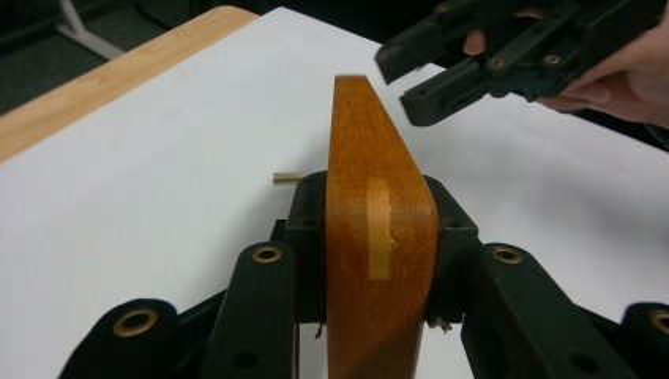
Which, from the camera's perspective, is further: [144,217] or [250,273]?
[144,217]

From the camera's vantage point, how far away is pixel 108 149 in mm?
297

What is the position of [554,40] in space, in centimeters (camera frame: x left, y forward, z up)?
(-10.1, 15.6, 6.9)

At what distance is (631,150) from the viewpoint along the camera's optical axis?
0.351 meters

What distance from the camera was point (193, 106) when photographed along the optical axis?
1.113ft

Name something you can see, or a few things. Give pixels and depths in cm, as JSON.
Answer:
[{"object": "small wooden peg", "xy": [287, 177], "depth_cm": 29.4}]

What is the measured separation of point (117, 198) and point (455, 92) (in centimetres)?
25.6

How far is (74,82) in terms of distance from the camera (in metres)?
0.378

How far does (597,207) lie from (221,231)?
1.053ft

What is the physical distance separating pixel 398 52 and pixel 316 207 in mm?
145

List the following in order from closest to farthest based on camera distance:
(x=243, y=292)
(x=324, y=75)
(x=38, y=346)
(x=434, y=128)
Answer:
(x=243, y=292)
(x=38, y=346)
(x=434, y=128)
(x=324, y=75)

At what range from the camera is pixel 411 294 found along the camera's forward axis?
77 mm

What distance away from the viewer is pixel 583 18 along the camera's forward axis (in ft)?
0.494

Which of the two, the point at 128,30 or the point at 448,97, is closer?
the point at 448,97

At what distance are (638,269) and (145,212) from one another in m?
0.384

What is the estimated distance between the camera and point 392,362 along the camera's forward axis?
0.275 feet

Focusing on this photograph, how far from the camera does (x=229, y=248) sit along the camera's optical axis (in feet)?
0.815

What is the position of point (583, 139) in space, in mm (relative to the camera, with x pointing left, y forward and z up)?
(-261, 357, 53)
